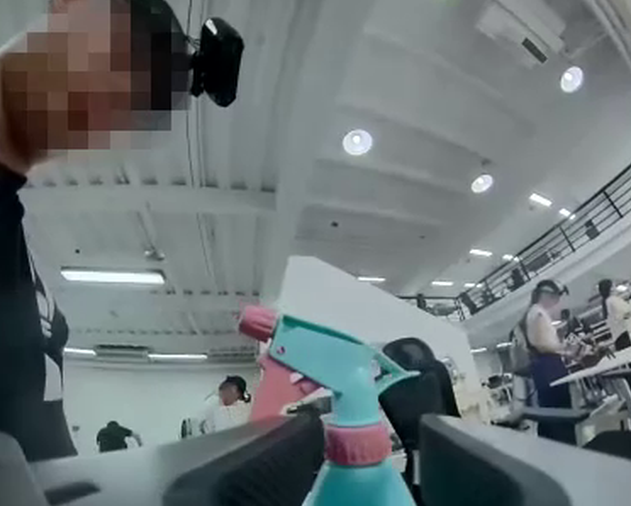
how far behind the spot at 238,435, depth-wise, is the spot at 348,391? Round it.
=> Looks like 1 inch.
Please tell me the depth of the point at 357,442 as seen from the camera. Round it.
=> Roughly 4 inches from the viewpoint.
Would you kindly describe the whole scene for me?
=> A teal and pink spray bottle stands between dark gripper jaws in the foreground, seen from a low angle. A person with a blurred face leans in at the upper left, and other people are in the background. The large room has a white ceiling with bright lights and a railed upper level on the right.
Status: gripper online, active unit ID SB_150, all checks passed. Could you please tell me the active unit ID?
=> SB_150
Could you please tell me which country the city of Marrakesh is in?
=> Marrakesh is in Morocco.
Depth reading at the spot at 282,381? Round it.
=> Depth: 4 inches.
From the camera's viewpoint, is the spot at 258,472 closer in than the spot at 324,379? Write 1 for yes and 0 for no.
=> 1
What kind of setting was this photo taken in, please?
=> A large indoor workspace
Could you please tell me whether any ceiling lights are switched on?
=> Yes, several ceiling lights are on.
